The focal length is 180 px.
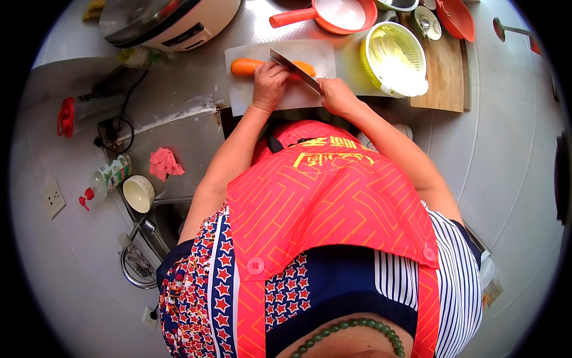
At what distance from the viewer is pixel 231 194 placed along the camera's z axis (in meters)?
0.212

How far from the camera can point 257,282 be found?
0.452 ft

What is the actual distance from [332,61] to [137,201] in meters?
0.808

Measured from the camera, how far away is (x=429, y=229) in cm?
15.6

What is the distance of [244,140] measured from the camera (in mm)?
363

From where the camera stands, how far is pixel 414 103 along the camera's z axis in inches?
18.59

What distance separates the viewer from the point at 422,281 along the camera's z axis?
11.8 cm

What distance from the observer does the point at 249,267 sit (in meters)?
0.147

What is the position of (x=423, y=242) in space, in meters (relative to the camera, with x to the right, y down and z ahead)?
(0.135, 0.065, 0.141)

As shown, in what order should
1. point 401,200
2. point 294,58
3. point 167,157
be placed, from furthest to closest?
1. point 167,157
2. point 294,58
3. point 401,200

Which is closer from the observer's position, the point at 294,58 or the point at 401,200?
the point at 401,200

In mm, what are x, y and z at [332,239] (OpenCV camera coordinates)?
(27, 39, 111)

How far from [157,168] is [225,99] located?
0.334 meters

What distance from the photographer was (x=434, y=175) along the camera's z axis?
0.841 feet

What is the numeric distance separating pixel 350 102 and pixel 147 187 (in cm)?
66.3

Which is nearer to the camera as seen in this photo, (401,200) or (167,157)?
(401,200)

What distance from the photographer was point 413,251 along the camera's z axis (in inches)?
4.65

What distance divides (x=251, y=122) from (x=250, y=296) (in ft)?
1.108

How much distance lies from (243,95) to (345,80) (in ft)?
0.953

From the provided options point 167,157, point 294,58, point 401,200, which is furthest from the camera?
point 167,157

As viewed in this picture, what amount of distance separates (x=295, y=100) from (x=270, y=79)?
0.128 m

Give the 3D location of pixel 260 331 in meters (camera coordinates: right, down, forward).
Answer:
(-0.025, 0.126, 0.110)
